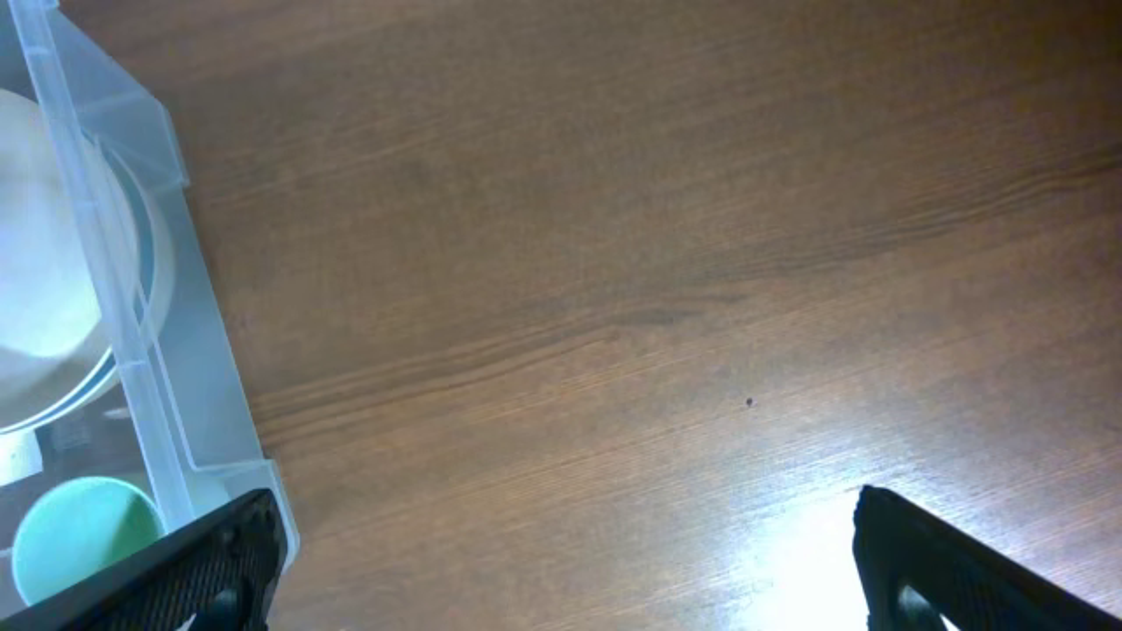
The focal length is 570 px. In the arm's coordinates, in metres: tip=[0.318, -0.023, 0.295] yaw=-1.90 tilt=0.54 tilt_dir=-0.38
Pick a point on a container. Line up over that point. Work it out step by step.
Container: pixel (149, 426)
Spot straight below the gripper: (544, 414)
Error right in the image ≈ -0.186 m
Error up in the image ≈ 0.001 m
Image right, in the arm's axes = (cos(yaw), sin(yaw)) = (cos(-1.90), sin(-1.90)) = (-0.323, -0.946)
Image up, in the arm's axes = (-sin(yaw), cos(yaw)) = (0.946, -0.323)
Move = error right × image right + error up × image up = -0.186 × (-0.323, -0.946) + 0.001 × (0.946, -0.323) = (0.061, 0.176) m
Goal = tip + move = (0.318, -0.023) + (0.061, 0.176) = (0.379, 0.153) m
Distance to move = √(0.061² + 0.176²) = 0.186 m
Lined up already (within 0.02 m)? 0.186 ≥ 0.02, so no
